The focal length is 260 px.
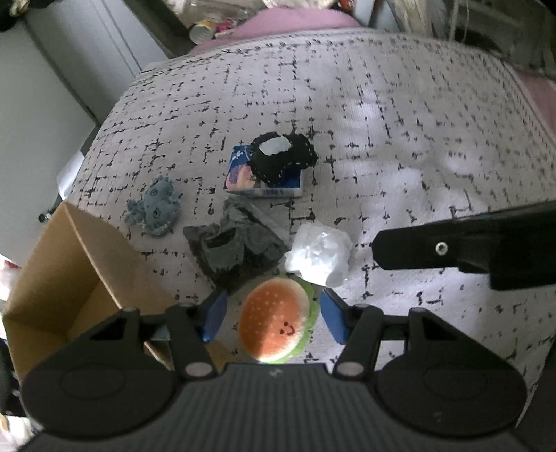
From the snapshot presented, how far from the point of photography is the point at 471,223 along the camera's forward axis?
0.069 m

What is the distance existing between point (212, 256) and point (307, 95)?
22.8 cm

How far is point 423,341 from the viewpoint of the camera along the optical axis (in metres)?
0.066

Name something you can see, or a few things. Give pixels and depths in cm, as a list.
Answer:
- bedspread (417,139): 21.7 cm
- plush hamburger (276,321): 15.7 cm
- black plush (283,160): 20.4 cm
- grey-blue plush (156,208): 24.0 cm
- open cardboard box (83,278): 21.3 cm
- white crumpled bag (320,253): 16.6 cm

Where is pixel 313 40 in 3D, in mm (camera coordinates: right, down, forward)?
(63, -314, 337)

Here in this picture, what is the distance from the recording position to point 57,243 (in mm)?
174

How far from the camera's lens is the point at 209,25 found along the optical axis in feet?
1.595

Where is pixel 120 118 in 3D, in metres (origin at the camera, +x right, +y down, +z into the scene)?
(-0.262, -0.194, 0.352)

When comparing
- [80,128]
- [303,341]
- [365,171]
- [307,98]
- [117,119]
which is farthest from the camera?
[80,128]

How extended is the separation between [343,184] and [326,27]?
1.295 feet

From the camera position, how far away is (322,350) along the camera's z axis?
0.163m

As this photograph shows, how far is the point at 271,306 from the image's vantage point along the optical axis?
0.162 meters

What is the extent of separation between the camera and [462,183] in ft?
0.613

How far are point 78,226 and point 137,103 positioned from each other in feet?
1.029

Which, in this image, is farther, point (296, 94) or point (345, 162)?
point (296, 94)

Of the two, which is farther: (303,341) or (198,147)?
(198,147)

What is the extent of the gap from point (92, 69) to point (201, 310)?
4.636 feet

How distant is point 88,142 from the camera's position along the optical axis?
1144 mm
